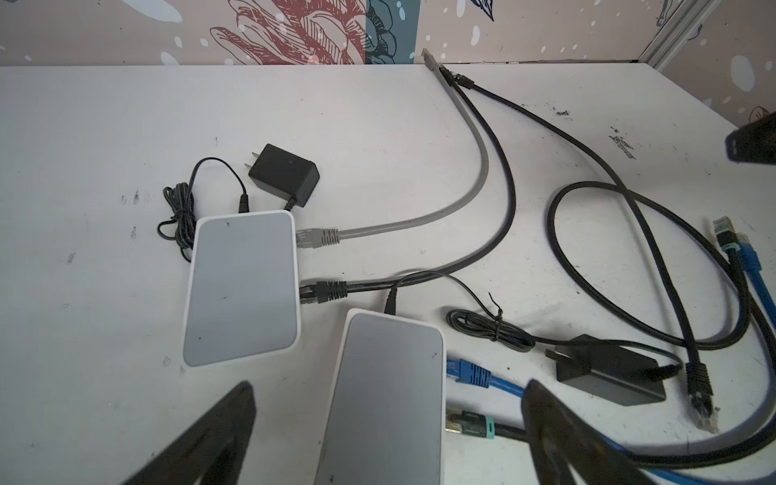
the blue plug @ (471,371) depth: 184 millimetres
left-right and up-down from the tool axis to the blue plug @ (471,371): right by 59 millimetres and down by 71 millimetres
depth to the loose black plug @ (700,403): 198 millimetres
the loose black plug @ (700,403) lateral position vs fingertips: right by 231 millimetres
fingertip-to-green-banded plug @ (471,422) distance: 105 millimetres
